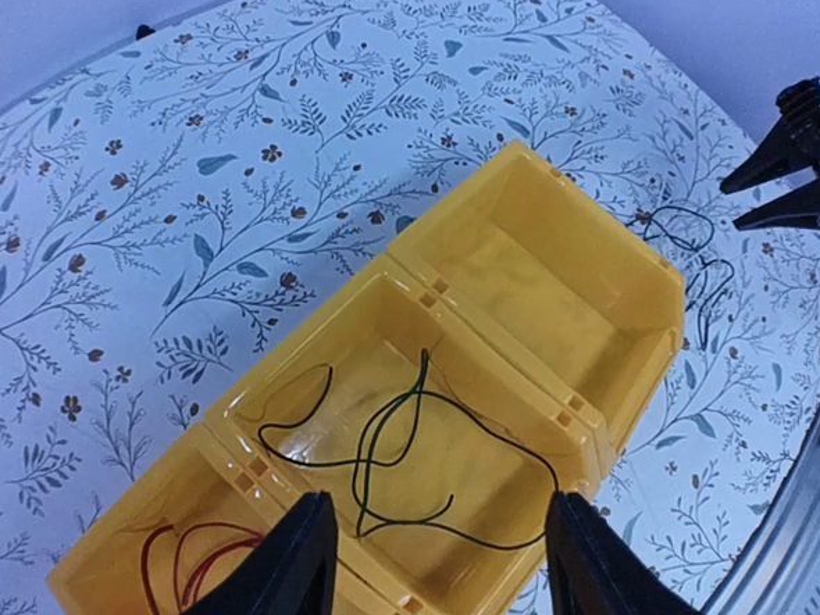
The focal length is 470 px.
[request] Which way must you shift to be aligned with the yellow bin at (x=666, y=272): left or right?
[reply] Right, I think.
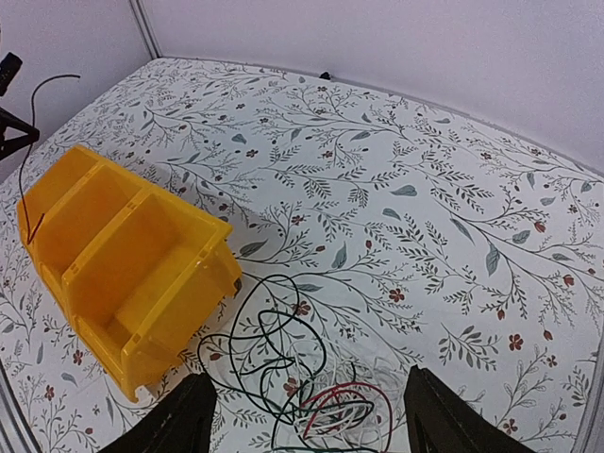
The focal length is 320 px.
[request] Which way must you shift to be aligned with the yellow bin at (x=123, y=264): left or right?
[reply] Left, I think.
